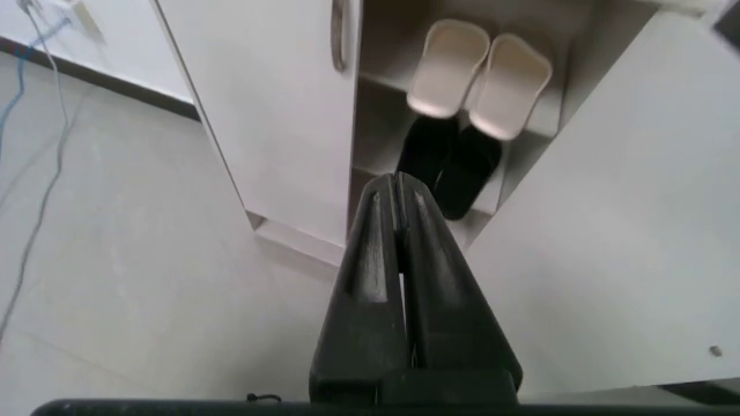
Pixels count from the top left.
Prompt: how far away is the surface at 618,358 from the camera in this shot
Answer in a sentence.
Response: Seen from the camera, the surface at 618,358 lies at a depth of 65.5 centimeters.

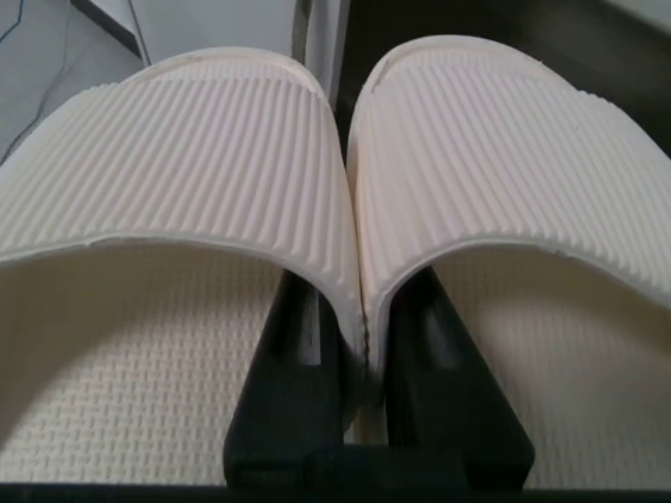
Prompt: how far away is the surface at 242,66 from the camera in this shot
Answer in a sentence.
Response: Seen from the camera, the surface at 242,66 lies at a depth of 19.0 centimeters.

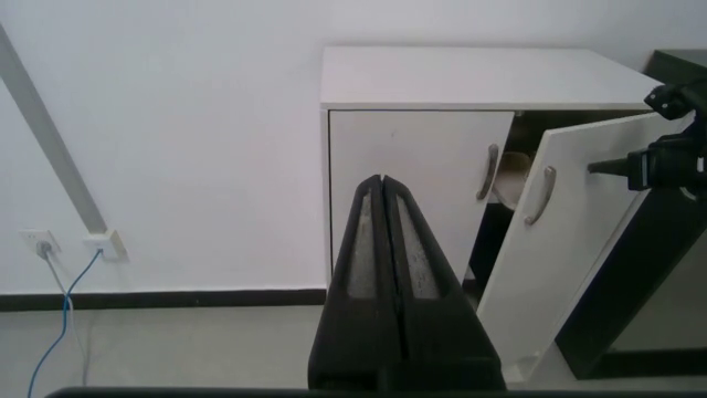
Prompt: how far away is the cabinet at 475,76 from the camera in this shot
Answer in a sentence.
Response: Seen from the camera, the cabinet at 475,76 lies at a depth of 49.2 centimeters.

